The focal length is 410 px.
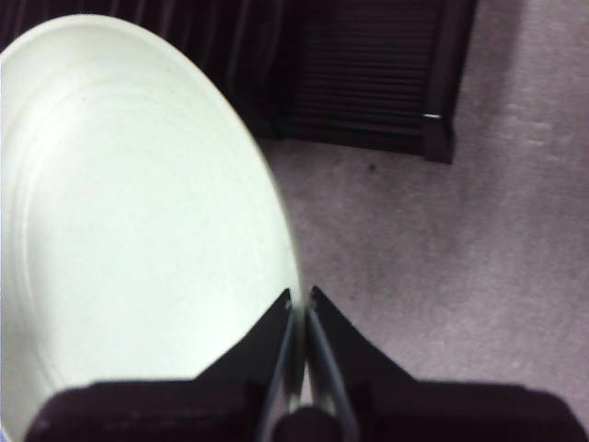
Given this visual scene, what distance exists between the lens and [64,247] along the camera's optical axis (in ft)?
0.585

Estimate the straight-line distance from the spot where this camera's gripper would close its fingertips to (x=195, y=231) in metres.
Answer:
0.047

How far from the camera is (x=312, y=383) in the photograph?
0.110 m

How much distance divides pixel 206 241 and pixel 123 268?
4.3 cm

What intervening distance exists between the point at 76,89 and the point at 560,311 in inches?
10.01

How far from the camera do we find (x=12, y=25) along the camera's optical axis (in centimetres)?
31.1

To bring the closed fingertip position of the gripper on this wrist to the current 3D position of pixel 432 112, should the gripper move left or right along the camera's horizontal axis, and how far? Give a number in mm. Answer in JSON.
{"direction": "right", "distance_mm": 57}

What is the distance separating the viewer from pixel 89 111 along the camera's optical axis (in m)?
0.162

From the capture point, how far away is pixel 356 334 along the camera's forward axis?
0.326 ft

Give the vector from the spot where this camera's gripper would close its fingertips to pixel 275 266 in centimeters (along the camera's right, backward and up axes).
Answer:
(-0.8, -0.1, 1.1)

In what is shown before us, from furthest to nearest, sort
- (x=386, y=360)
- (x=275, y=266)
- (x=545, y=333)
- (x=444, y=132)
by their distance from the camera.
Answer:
1. (x=545, y=333)
2. (x=444, y=132)
3. (x=275, y=266)
4. (x=386, y=360)

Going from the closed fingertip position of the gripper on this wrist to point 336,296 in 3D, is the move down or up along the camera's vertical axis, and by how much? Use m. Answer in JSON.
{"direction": "down", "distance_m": 0.025}

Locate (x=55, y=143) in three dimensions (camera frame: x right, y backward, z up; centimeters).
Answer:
(-10.2, -17.3, 3.2)

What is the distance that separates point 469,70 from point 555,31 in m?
0.049

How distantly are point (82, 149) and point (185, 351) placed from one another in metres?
0.090

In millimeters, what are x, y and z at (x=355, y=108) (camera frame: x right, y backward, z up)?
(35, -272, 73)

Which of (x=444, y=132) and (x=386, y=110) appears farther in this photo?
(x=386, y=110)

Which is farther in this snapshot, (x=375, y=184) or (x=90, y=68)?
(x=375, y=184)

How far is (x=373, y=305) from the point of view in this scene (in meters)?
0.264

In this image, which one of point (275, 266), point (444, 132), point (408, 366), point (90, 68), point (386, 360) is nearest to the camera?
point (386, 360)

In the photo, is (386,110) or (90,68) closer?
(90,68)

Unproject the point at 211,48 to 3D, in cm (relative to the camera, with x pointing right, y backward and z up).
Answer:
(-5.1, -23.6, 9.7)

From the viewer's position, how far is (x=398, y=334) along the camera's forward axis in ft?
0.840

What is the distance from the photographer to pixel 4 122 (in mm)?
173

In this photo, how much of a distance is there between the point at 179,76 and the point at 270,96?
161 millimetres

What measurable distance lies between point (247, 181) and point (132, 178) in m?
0.051

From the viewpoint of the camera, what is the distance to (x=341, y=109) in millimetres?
276
